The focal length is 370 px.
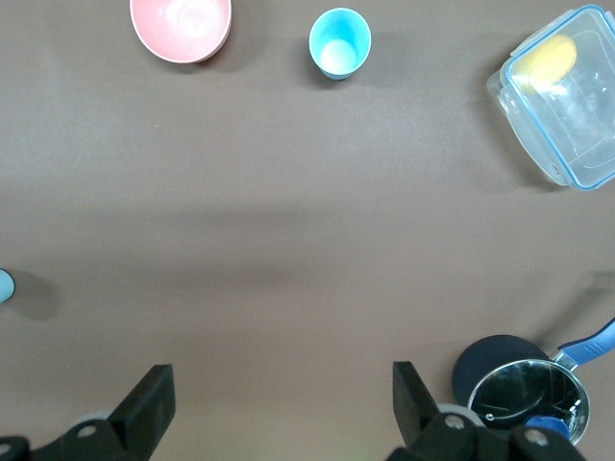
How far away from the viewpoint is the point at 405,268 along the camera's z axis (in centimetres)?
58.5

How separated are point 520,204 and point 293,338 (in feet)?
1.35

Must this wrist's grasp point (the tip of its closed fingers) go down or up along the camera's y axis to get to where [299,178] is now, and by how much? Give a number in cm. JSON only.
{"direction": "up", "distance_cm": 14.2}

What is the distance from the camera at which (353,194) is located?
1.864 ft

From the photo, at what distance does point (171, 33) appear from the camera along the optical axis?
1.749 ft

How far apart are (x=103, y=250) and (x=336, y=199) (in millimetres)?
392

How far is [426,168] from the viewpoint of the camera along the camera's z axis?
21.83 inches

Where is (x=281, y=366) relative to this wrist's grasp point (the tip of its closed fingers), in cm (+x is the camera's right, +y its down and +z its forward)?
(-3.8, 16.8, 46.6)

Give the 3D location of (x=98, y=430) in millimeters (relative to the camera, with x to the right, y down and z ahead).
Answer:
(-59, 55, 103)

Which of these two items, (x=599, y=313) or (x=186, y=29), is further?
(x=599, y=313)

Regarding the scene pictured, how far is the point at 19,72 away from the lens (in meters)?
0.56

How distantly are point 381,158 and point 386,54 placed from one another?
0.483 feet

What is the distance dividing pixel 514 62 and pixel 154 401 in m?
0.53

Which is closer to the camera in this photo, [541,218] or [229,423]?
[541,218]

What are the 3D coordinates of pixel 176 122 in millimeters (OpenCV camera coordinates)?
(-203, -167, 564)

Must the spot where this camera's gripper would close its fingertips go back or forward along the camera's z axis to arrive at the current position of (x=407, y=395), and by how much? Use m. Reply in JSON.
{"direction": "back", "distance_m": 0.040}

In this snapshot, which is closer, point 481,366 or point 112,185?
point 481,366

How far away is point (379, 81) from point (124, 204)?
437 millimetres

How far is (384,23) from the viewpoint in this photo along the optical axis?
1.706 ft

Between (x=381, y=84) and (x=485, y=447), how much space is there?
51.7 cm

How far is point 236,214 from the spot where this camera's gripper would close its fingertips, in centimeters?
44.2

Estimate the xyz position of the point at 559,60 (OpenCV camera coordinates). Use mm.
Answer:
(324, -222, 478)

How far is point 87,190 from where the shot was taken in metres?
0.59

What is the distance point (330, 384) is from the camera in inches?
24.85

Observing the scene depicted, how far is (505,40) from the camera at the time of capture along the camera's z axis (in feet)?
1.69
